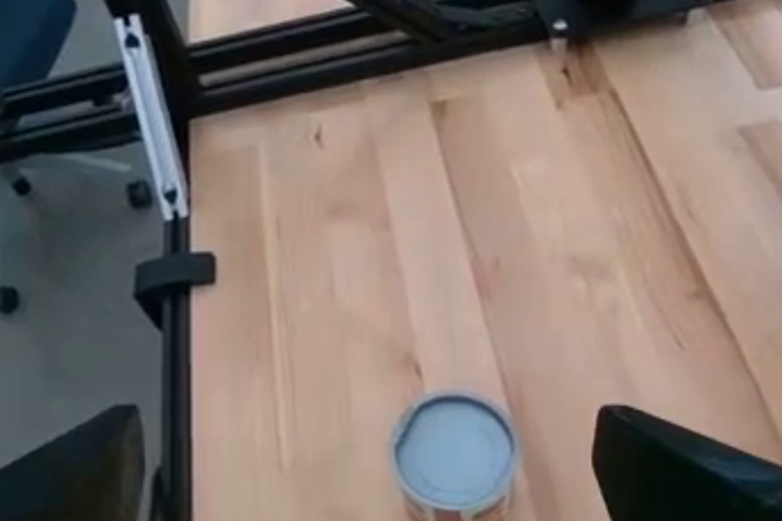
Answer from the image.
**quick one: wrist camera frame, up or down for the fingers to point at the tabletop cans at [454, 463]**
down

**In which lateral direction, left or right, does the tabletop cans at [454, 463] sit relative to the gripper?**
right

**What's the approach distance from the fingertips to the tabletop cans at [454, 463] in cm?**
approx. 22.5cm

